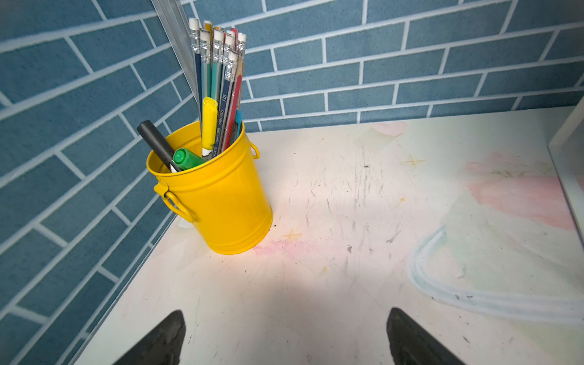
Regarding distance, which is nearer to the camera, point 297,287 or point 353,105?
point 297,287

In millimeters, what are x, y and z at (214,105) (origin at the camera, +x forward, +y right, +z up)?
(178, -62, 73)

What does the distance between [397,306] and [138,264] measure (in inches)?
14.14

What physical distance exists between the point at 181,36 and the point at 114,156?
231mm

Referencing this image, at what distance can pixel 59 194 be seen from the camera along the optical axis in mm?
232

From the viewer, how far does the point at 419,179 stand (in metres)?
0.265

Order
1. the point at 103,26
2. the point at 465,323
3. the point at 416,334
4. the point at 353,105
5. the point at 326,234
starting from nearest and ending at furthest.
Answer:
the point at 416,334
the point at 465,323
the point at 326,234
the point at 103,26
the point at 353,105

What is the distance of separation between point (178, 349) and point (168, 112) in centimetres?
39.4

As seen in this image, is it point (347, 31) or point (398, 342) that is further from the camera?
point (347, 31)

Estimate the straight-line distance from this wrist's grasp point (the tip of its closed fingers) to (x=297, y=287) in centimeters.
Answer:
11.1

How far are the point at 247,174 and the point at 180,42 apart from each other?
321mm

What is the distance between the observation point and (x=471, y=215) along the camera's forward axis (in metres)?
0.218

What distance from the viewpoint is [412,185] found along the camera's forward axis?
259 millimetres

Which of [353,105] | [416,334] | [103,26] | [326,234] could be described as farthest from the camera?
[353,105]

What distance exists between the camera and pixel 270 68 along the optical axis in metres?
0.397

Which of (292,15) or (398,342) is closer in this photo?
(398,342)

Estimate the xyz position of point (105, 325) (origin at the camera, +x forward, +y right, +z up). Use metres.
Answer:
(0.211, -0.187, -0.125)

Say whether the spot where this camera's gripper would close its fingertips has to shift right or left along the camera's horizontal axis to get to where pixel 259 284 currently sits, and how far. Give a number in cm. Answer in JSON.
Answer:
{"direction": "left", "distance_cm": 2.7}

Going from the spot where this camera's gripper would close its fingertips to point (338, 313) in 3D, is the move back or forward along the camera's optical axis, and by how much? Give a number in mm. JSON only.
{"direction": "forward", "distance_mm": 83}

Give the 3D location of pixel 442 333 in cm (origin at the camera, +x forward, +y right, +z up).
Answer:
(15.6, 12.1, -9.9)

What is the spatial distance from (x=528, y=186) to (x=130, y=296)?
0.460 meters

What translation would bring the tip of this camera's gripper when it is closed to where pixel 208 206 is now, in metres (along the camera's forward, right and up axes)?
(0.098, -0.073, 0.040)

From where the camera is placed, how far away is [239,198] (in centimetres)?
20.5

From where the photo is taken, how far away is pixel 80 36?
25.3 cm

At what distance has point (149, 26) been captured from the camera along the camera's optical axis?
1.098 feet

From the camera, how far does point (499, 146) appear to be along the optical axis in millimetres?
280

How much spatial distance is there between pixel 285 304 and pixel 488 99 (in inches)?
17.46
